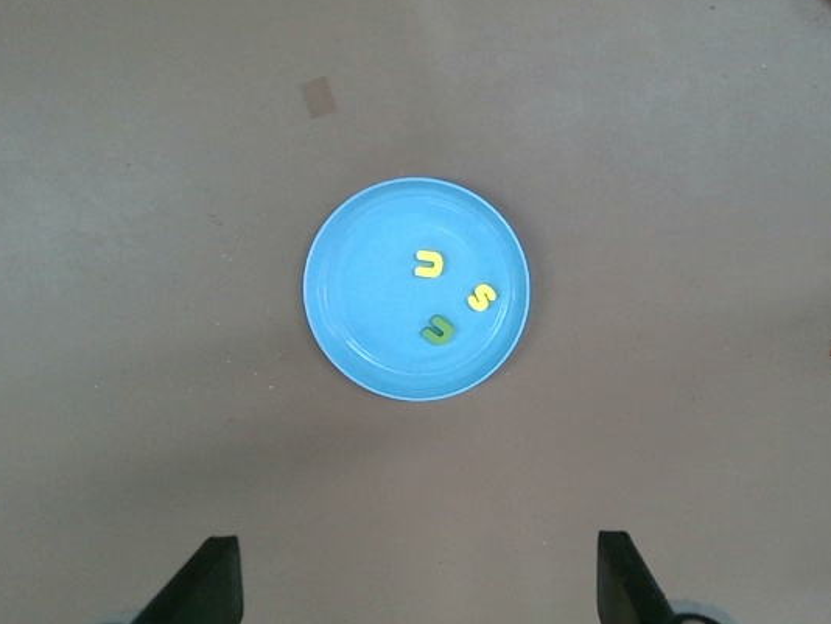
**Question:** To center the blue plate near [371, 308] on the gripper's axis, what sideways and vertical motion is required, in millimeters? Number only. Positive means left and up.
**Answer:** 72, 38

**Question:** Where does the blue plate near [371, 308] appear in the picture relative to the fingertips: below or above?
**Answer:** above

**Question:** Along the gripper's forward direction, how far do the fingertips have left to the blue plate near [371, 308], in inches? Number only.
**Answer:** 15.3

